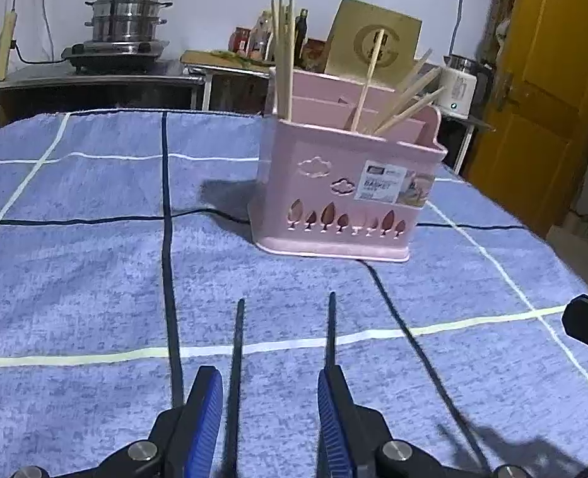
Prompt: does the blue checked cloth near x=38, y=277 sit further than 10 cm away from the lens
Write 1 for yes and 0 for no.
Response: 1

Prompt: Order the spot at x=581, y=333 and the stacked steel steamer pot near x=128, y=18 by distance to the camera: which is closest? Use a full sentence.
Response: Of the spot at x=581, y=333 and the stacked steel steamer pot near x=128, y=18, the camera is closer to the spot at x=581, y=333.

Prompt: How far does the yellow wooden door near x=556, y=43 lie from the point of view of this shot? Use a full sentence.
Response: Along the camera's viewing axis, the yellow wooden door near x=556, y=43 is 130.5 cm out.

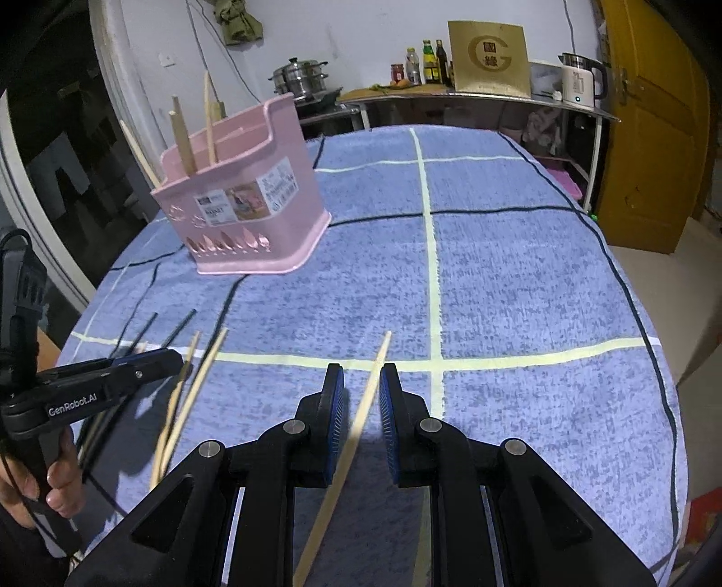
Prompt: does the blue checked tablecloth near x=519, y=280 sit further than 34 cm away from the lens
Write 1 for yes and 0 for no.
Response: 0

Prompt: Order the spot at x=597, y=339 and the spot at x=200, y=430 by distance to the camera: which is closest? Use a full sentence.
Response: Of the spot at x=597, y=339 and the spot at x=200, y=430, the camera is closer to the spot at x=597, y=339.

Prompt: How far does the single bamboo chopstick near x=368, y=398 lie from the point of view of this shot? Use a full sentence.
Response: Along the camera's viewing axis, the single bamboo chopstick near x=368, y=398 is 14.7 cm out.

